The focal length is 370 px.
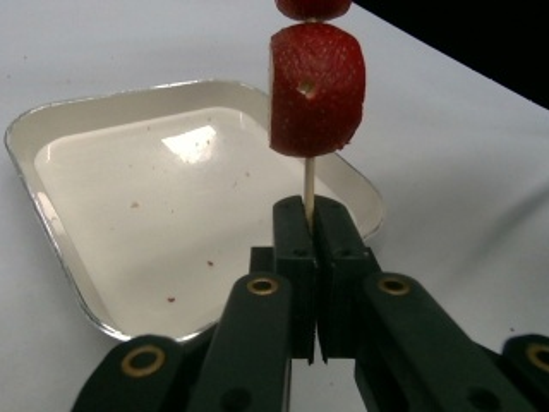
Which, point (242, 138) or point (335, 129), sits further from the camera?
point (242, 138)

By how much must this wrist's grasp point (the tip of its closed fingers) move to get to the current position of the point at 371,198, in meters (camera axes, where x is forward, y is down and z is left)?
(0.087, -0.012, -0.044)

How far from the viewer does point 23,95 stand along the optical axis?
0.222 meters

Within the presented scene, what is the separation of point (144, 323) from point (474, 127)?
31.7cm

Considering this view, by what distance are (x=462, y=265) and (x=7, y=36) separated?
33.9 centimetres

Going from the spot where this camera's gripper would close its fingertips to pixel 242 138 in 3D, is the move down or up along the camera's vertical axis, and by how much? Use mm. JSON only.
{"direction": "up", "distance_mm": 51}

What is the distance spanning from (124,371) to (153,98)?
0.200 meters

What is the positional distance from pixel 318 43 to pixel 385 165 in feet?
0.619

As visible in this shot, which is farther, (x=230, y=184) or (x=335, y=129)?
(x=230, y=184)

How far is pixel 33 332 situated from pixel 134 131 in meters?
0.125

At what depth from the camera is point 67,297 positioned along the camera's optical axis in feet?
0.462

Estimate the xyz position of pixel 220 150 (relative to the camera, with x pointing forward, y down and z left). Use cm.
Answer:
(22.2, -3.3, 3.2)

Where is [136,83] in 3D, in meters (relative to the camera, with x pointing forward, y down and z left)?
(0.259, -0.086, 0.097)

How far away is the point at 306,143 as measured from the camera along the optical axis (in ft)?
0.282

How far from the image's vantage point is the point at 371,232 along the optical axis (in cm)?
18.0

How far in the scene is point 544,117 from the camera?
0.384m

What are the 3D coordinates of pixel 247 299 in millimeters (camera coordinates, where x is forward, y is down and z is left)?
(67, 17, 5)

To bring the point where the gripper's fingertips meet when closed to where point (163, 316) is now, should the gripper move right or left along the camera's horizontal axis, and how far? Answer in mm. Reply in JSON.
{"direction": "left", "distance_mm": 50}

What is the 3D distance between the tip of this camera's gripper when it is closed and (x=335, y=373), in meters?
0.067

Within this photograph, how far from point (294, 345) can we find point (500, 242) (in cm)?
19.7

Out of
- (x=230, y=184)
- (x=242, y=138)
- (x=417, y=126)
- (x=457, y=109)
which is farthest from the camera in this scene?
(x=457, y=109)

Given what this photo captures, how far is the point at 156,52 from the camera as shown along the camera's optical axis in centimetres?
29.9

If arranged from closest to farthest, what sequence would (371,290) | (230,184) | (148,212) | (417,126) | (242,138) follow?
(371,290) < (148,212) < (230,184) < (242,138) < (417,126)

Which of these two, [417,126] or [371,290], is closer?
[371,290]

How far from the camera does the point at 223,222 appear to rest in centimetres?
18.3

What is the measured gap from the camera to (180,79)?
277mm

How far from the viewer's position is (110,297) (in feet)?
0.468
